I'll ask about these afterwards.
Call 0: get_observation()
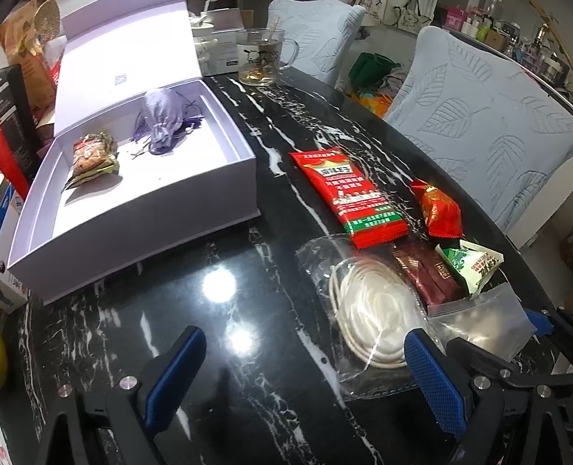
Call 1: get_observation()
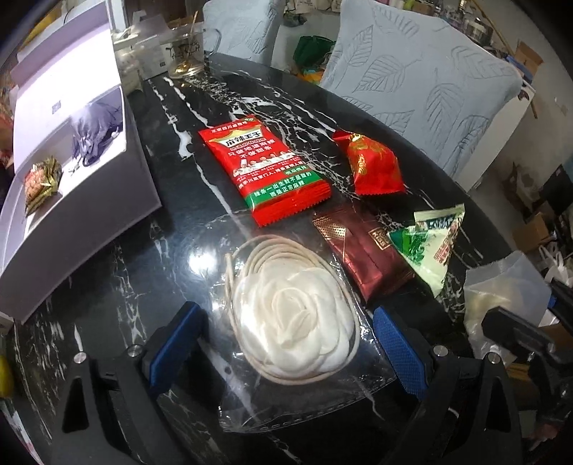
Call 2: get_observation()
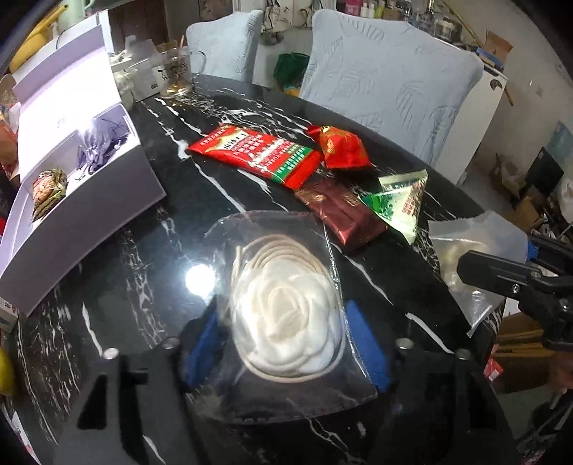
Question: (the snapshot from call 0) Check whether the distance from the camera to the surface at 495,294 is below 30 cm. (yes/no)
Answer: yes

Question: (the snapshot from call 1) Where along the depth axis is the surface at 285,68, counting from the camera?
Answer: Depth: 163.9 cm.

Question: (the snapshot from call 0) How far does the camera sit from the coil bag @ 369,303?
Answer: About 14.3 cm from the camera.

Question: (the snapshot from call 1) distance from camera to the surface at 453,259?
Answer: 13.4 cm.

